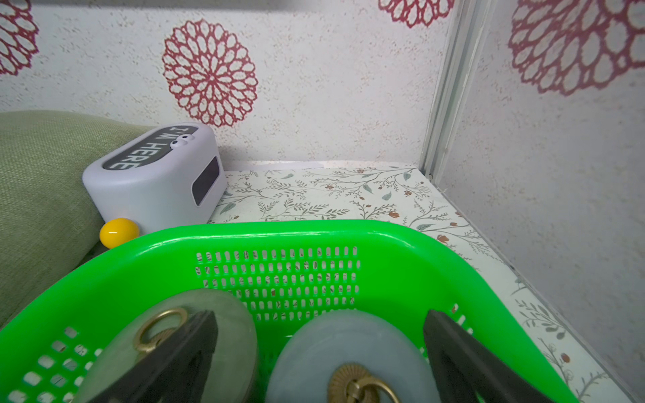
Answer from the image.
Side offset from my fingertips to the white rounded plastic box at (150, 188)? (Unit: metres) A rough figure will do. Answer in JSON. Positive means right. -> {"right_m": -0.18}
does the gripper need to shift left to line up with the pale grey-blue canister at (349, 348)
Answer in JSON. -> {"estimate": false}
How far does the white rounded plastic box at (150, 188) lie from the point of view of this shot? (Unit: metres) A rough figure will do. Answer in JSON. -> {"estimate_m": 0.24}
